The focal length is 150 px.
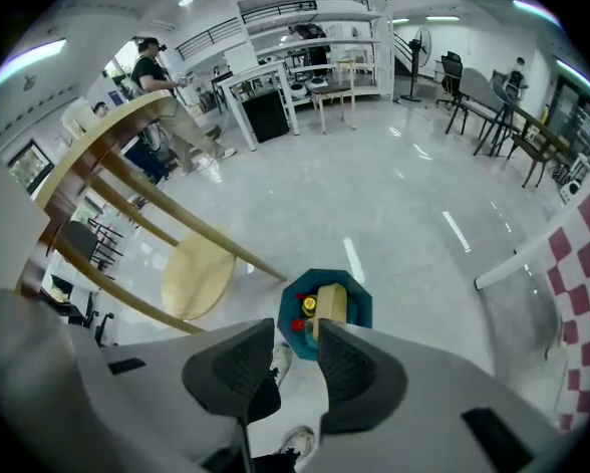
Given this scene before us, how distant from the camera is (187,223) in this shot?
1.044 ft

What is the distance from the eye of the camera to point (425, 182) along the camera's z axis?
2.628 feet

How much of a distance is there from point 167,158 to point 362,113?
10.532ft

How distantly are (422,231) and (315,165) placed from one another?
32.93 inches

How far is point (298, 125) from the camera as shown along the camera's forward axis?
60.57 inches

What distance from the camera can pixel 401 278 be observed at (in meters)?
0.582

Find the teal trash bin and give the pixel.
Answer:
(362, 302)

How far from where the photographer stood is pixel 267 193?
1.044 meters

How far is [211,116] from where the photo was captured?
2719 mm

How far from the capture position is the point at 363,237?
2.370ft

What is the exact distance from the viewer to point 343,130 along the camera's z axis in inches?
50.72

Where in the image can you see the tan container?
(332, 305)

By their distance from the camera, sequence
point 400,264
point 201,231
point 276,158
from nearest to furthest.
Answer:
1. point 201,231
2. point 400,264
3. point 276,158

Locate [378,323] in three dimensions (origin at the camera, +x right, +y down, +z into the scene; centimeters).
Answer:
(34.5, 35.6, 52.0)

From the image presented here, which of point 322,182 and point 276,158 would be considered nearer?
point 322,182

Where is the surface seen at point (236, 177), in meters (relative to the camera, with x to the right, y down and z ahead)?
(-0.520, -0.529, 1.260)

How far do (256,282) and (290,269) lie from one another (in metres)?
0.187

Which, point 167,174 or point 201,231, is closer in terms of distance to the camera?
point 201,231

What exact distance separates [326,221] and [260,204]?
1.536 ft
